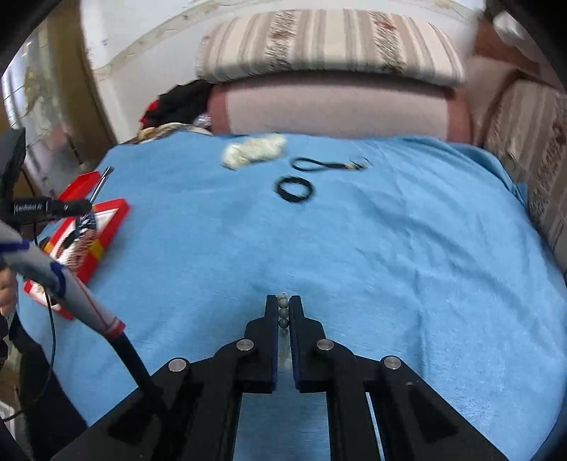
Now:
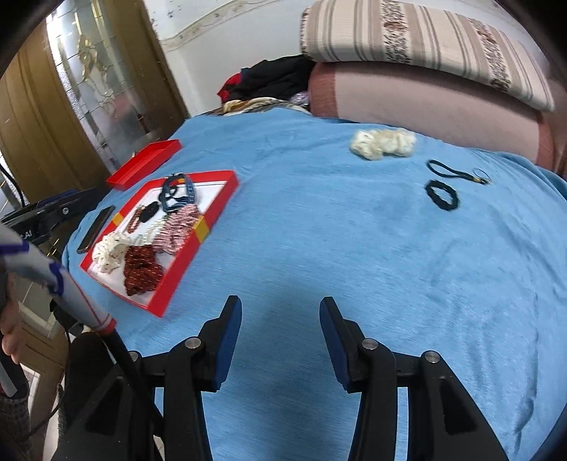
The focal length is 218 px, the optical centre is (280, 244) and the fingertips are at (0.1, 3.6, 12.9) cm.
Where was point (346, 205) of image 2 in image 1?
[199, 215]
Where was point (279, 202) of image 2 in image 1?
[154, 219]
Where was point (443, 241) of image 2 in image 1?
[282, 233]
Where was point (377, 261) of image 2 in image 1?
[209, 260]
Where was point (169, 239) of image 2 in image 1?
[75, 259]
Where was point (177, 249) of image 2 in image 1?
[78, 266]
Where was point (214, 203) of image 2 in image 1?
[107, 227]
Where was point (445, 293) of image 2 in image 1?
[270, 281]
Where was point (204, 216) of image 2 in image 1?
[99, 239]
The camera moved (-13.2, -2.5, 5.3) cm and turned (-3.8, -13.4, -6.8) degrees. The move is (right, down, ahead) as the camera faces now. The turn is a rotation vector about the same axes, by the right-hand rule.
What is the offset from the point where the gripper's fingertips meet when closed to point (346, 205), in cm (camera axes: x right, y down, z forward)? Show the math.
Match in image 1: (199, 215)
Lens distortion: too large to triangulate
Estimated depth ≈ 28.3 cm
Right of the camera ≈ 8.9 cm
Down from the camera ≈ -5.2 cm
From the fingertips = (right, down, depth) - fingertips = (8.9, -5.2, 28.3) - (0.1, 3.6, 12.9) = (8.8, -8.8, 15.4) cm
Between the fingers? no
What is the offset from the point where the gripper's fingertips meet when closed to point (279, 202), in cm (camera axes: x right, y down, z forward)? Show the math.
Match in image 1: (154, 219)
Lens distortion: too large to triangulate
Estimated depth ≈ 31.5 cm
Right of the camera = (x - centre x) · depth / focal length = (279 - 280) · 31.5 / 218 = -0.1 cm
Down from the camera = (y - centre y) · depth / focal length = (202 - 244) · 31.5 / 218 = -6.1 cm
From the fingertips = (right, down, depth) - fingertips = (-0.1, -6.1, 31.5) - (0.1, 3.6, 12.9) = (-0.2, -9.7, 18.6) cm
Between the fingers? no
